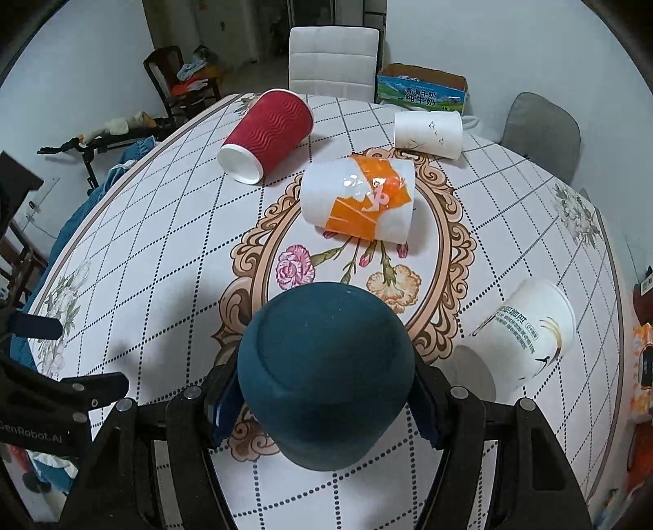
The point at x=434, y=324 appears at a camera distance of 216 millimeters.
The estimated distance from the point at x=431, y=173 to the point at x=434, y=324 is 224 millimeters.
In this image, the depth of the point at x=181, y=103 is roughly 1647 millimeters.
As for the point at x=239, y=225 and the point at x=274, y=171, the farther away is the point at x=274, y=171.
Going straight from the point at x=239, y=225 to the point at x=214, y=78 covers 2511 millimeters.
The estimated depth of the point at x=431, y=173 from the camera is 318 millimeters.
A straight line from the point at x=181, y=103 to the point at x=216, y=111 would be 2009 millimeters long.
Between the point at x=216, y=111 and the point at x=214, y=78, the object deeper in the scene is the point at x=214, y=78.
